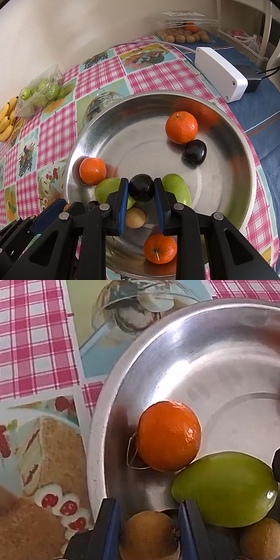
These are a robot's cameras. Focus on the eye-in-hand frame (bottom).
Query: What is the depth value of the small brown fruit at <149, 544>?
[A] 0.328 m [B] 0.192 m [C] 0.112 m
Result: C
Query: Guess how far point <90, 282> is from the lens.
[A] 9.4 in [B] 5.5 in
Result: A
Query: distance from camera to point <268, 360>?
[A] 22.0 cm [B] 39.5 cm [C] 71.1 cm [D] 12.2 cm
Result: A
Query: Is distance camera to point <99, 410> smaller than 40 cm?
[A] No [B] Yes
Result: B
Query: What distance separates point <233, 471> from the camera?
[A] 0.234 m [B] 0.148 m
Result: B
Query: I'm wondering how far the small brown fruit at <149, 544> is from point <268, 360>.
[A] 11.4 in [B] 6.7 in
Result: B
